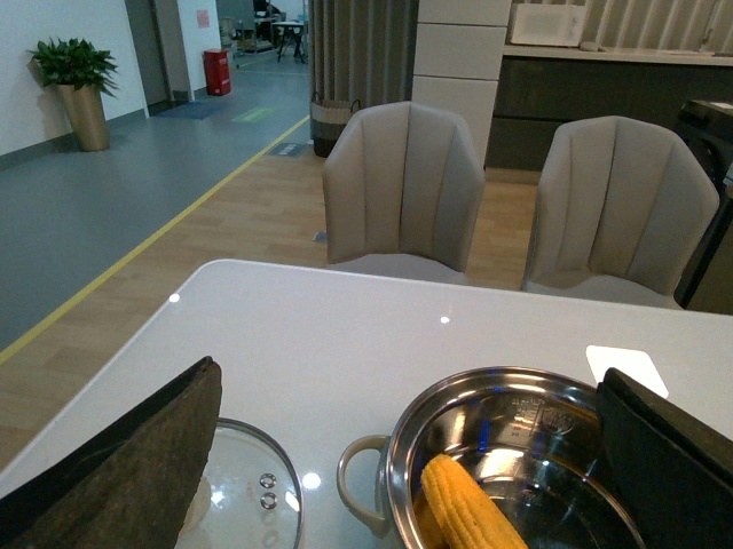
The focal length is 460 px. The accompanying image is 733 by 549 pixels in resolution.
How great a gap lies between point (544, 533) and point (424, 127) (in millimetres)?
1133

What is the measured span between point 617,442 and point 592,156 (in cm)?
138.5

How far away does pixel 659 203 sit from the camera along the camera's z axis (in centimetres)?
128.4

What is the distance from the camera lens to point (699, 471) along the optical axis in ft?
0.240

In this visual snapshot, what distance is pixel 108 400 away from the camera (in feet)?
1.842

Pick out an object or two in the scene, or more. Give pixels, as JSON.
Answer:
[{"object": "glass lid", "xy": [246, 503]}]

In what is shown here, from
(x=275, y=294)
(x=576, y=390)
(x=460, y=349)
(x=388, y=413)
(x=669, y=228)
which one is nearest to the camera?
(x=576, y=390)

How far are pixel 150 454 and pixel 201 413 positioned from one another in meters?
0.016

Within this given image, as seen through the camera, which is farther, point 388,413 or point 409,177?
point 409,177

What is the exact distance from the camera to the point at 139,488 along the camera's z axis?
0.229 feet

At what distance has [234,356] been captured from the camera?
0.644 m

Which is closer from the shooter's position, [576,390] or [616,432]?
[616,432]

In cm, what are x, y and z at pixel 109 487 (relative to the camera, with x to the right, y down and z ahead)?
(-3.6, 2.9, 6.3)

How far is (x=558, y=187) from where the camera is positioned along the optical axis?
1.290 m

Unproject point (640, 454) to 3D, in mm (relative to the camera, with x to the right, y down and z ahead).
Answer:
(52, 33, 86)

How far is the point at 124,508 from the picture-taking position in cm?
6.7

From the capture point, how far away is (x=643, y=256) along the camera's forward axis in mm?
1356

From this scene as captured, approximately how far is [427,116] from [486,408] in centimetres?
107.3
